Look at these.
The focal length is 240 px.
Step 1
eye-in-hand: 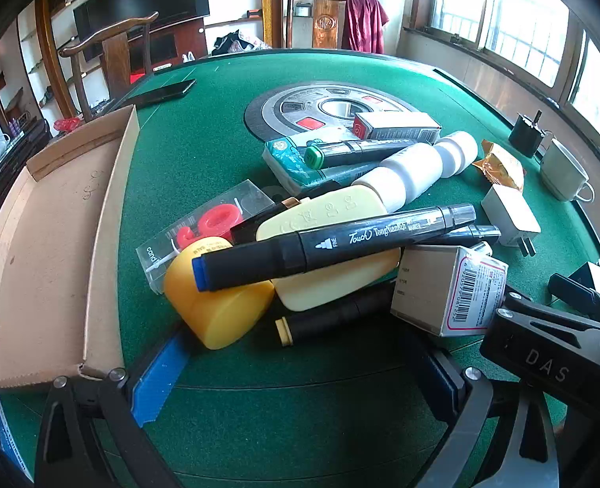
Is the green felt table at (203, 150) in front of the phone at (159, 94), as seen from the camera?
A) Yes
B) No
A
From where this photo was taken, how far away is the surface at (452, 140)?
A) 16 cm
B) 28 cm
A
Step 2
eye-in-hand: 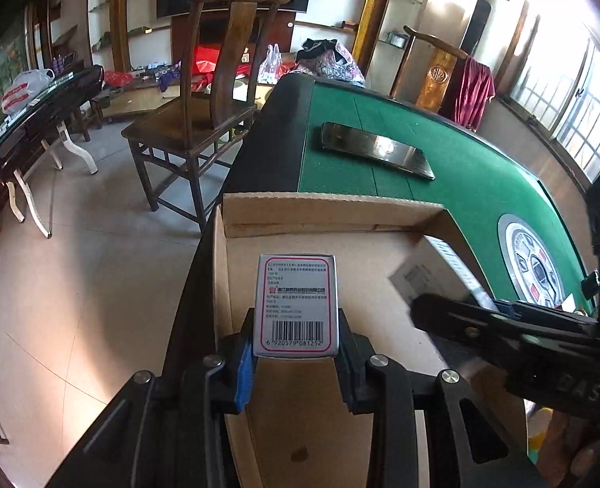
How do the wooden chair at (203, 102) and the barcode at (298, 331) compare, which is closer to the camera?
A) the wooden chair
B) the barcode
B
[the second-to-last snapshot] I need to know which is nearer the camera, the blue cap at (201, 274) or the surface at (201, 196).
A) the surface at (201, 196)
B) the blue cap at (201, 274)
B
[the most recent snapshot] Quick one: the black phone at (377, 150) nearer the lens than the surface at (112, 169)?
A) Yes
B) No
A
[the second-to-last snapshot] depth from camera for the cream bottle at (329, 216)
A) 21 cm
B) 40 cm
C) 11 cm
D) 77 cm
C
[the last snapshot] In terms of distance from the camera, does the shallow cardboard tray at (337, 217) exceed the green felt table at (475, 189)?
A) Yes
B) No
B
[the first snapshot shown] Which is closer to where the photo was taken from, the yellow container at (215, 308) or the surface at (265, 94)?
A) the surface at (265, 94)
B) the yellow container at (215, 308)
B
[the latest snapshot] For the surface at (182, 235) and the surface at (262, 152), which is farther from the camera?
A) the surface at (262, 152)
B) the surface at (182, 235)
B
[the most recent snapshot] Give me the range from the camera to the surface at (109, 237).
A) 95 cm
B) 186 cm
A
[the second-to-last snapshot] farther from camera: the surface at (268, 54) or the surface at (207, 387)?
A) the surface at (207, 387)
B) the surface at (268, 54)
B
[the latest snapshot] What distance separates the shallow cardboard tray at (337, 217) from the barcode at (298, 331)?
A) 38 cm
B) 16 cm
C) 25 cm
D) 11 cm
D
